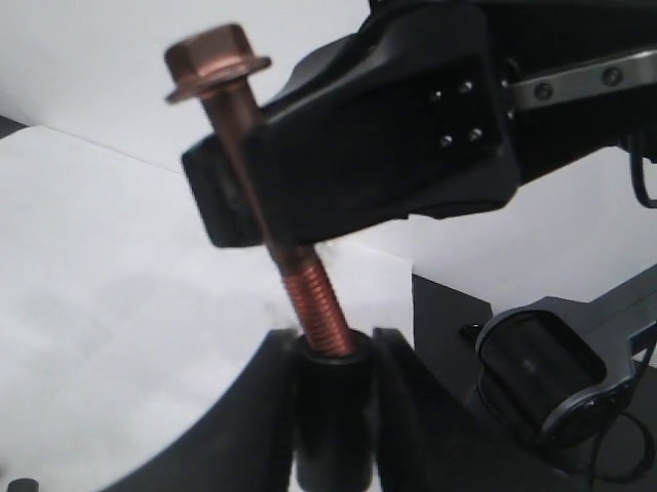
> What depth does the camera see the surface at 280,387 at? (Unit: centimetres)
9 centimetres
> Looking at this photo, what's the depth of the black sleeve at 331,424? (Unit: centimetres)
10 centimetres
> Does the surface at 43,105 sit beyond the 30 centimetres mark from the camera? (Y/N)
Y
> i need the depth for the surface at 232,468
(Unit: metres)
0.06 metres
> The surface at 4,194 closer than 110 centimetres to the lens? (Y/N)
Y
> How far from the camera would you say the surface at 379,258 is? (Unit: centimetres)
73 centimetres
